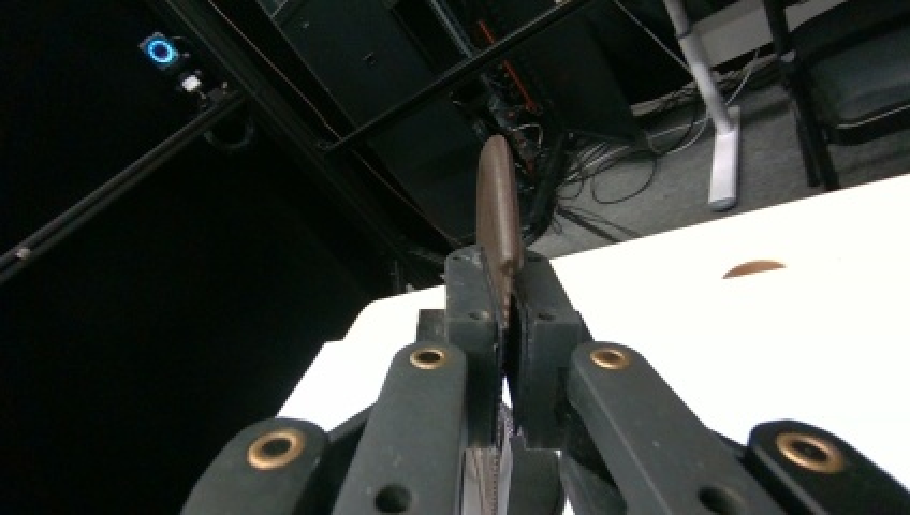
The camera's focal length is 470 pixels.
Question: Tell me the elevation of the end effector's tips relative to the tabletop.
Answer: 213 millimeters

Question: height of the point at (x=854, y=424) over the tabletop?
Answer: 0 millimeters

